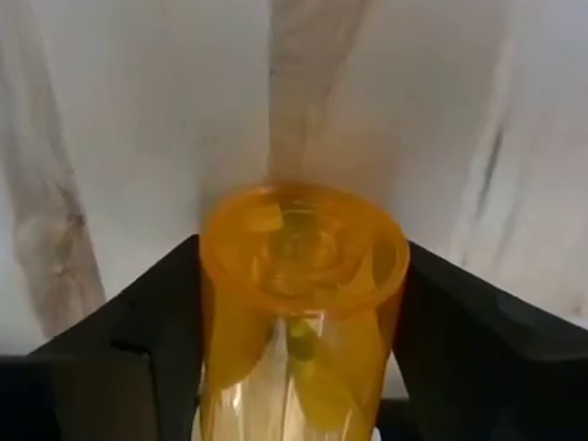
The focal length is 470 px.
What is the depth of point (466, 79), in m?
0.088
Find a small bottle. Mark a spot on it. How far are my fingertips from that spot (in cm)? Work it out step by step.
Where the fingertips would meet: pixel (304, 258), depth ≈ 10.9 cm
Small bottle: pixel (302, 249), depth ≈ 9.1 cm
Ahead = object depth - fingertip depth = 9.1 - 10.9 = -1.8 cm
Right of the fingertips ≈ -0.2 cm
Down from the fingertips ≈ -0.5 cm
Distance = √(ahead² + right² + down²) = √((-1.8)² + (-0.2)² + (-0.5)²) = 1.9 cm
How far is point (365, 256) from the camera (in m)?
0.088
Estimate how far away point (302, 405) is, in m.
0.085
